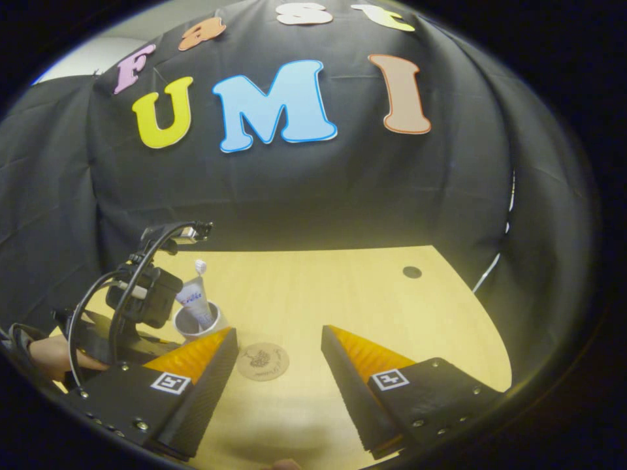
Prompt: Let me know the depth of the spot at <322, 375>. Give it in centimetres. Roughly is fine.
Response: 27 centimetres.

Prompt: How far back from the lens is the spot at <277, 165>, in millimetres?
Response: 565 millimetres.

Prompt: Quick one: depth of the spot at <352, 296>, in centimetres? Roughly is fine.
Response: 46 centimetres.

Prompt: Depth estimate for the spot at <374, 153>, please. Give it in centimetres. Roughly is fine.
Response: 52 centimetres.

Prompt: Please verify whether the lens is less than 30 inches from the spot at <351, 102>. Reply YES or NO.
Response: YES.

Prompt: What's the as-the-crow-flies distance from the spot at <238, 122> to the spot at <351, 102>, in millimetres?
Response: 332 millimetres.

